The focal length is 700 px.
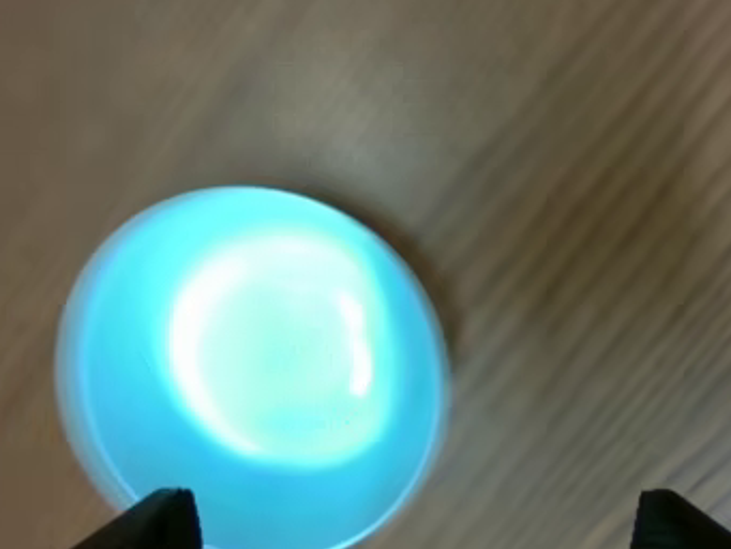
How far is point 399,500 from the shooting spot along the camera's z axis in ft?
0.839

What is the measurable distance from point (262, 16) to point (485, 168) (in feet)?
0.312

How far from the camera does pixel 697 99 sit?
22.9 cm

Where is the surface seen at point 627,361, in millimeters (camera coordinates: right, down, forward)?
(93, 31, 243)

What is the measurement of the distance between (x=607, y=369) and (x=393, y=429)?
8.1 cm

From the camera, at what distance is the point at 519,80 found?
0.237 m

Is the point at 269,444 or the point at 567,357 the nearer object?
the point at 567,357

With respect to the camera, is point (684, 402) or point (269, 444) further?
point (269, 444)

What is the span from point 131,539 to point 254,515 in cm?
19.5

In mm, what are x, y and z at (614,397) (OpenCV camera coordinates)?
(90, 44, 245)

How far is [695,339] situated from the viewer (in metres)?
0.238

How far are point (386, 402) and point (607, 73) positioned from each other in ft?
0.457

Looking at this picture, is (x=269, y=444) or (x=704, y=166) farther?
(x=269, y=444)

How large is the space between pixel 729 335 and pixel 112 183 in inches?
9.04

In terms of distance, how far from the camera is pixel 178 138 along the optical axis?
25.7 cm

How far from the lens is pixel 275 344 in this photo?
0.854 feet

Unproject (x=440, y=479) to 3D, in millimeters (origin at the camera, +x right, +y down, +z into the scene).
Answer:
(28, 76, 258)

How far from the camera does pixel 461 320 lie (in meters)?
0.250

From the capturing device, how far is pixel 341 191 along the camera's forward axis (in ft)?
0.822

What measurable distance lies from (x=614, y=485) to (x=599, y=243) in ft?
0.292

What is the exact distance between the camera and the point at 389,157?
0.809 feet
